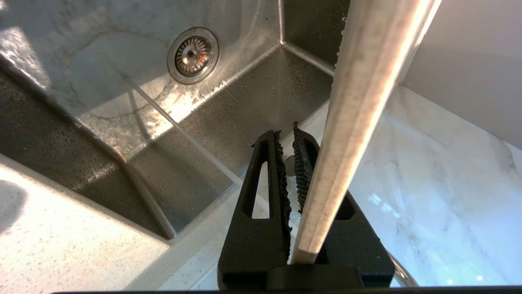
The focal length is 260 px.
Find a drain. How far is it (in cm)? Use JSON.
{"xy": [194, 48], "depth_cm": 50.1}
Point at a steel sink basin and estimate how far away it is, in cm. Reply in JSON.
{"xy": [84, 132], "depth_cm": 43.7}
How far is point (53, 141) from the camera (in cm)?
31.7
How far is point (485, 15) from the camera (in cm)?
48.9
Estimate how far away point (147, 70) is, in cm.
46.1
